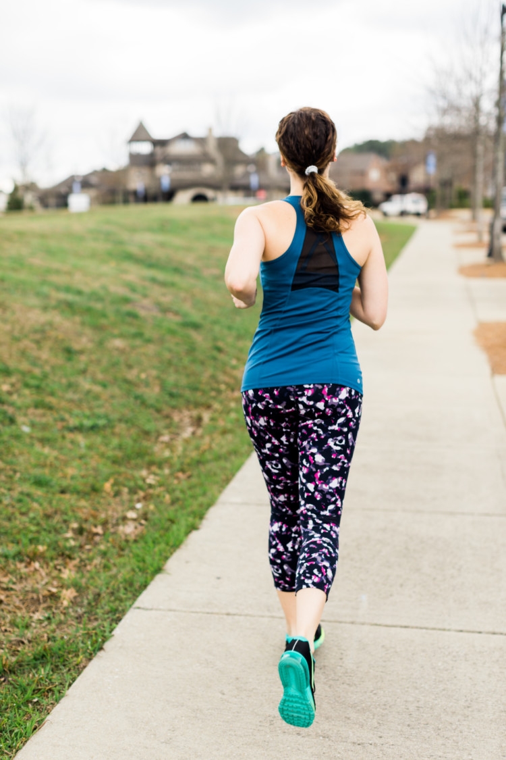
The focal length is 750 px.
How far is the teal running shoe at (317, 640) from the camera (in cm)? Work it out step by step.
Edges: (285, 647), (324, 634)
Real size parallel to the image plane ≈ 17.3 cm
Size in the image = √((324 - 285)² + (647 - 634)²) = 41 px
Depth = focal length · real size / size in the image = 750 · 17.3 / 41 = 316.5 cm
